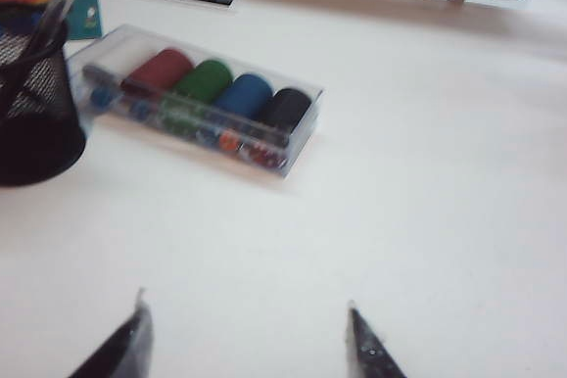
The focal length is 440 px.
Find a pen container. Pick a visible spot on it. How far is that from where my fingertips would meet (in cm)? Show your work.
Where the fingertips would meet: pixel (246, 314), depth ≈ 9.6 cm
Pen container: pixel (25, 135), depth ≈ 30.7 cm
Ahead = object depth - fingertip depth = 30.7 - 9.6 = 21.1 cm
Right of the fingertips ≈ -17.1 cm
Down from the fingertips ≈ -4.1 cm
Straight-line distance = √(ahead² + right² + down²) = √(21.1² + (-17.1)² + (-4.1)²) = 27.5 cm
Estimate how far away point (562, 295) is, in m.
0.30
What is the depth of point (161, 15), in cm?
54.0
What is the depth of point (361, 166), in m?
0.37
